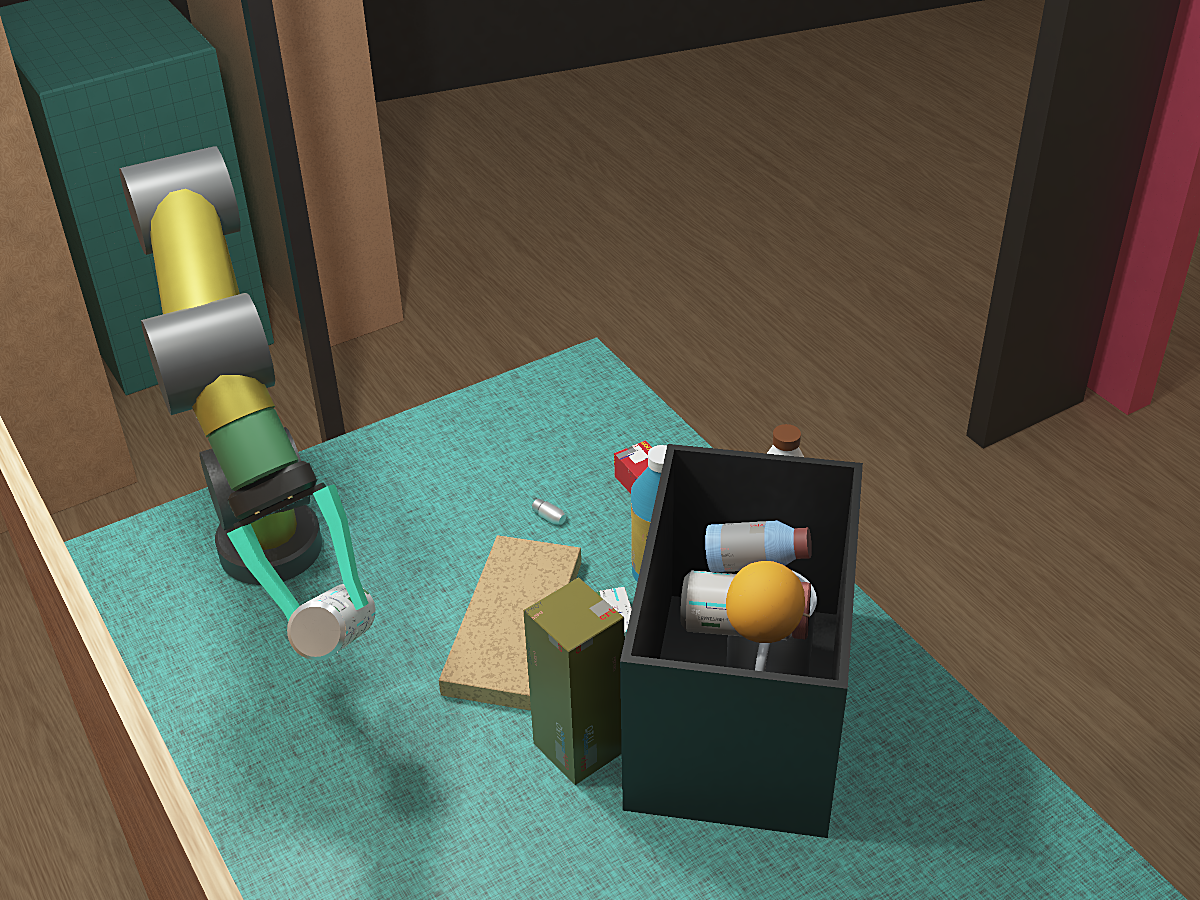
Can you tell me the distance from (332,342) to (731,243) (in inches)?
40.75

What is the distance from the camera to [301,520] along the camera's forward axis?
175.7 centimetres

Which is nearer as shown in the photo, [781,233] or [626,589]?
[626,589]

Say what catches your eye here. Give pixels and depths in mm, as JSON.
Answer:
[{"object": "bottle", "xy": [754, 544], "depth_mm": 1472}, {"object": "plug", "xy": [549, 511], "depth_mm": 1785}]

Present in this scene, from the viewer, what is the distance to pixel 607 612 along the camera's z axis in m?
1.413

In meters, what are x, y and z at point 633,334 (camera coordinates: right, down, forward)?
(0.078, -0.269, 3.526)

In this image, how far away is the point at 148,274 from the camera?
10.643 feet

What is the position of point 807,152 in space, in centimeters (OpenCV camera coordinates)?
(56.9, -81.5, 414.4)

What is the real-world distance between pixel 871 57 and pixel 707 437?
73.02 inches

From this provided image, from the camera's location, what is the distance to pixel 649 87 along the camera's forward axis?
14.590ft

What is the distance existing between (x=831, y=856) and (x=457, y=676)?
42.4 cm

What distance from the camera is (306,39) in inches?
119.72

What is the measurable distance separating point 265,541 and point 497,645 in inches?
12.01

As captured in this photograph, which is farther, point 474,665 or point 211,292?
point 474,665

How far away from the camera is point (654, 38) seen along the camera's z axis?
14.976 feet

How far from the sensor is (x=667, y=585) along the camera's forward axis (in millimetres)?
1632

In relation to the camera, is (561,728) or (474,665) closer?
(561,728)

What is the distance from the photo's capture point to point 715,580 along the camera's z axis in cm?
148.7
